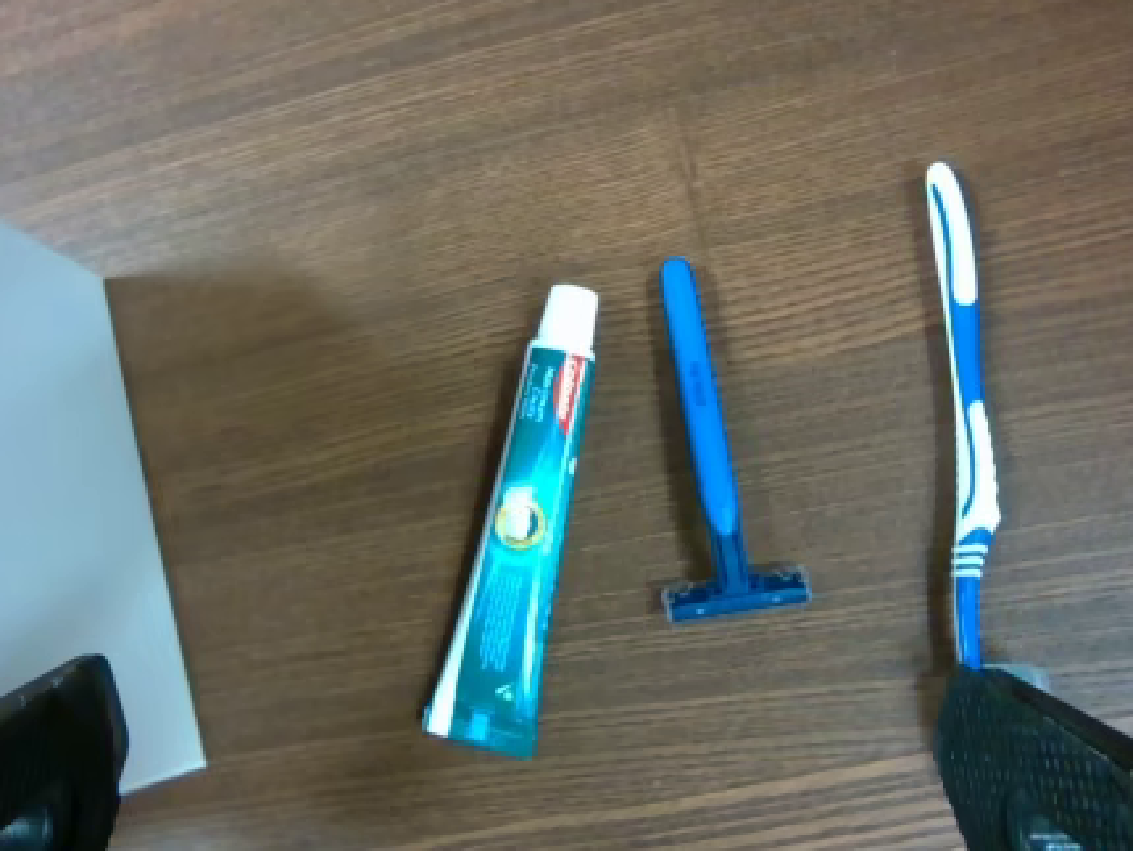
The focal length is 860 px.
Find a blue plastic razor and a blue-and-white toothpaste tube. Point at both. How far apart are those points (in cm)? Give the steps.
Blue plastic razor: pixel (744, 591), depth ≈ 24.7 cm
Blue-and-white toothpaste tube: pixel (486, 699), depth ≈ 25.6 cm
Gap in the image plane ≈ 8.3 cm
Depth gap = 25.6 - 24.7 = 0.9 cm
Distance = √(gap in the image plane² + depth gap²) = √(8.3² + 0.9²) = 8.3 cm
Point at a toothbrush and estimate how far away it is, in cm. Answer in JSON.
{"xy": [947, 212], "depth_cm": 26.6}
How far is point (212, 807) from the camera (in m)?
0.272
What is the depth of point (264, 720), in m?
0.275
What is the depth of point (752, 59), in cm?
30.3
